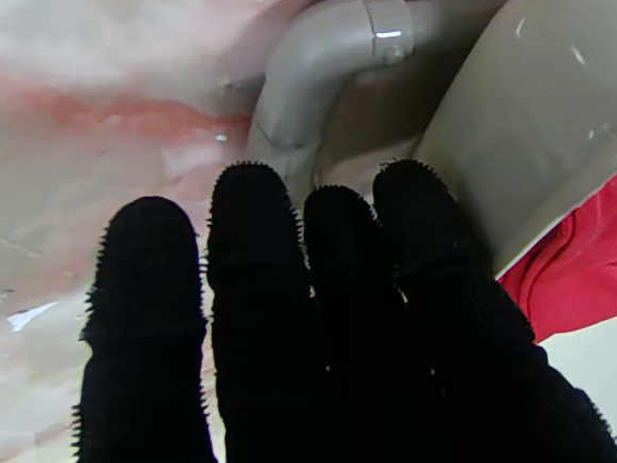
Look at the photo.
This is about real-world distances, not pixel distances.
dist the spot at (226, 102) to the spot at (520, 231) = 0.082m
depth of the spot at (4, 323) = 0.207m
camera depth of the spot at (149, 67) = 0.134m
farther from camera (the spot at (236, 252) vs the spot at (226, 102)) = the spot at (226, 102)
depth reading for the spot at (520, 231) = 0.109m
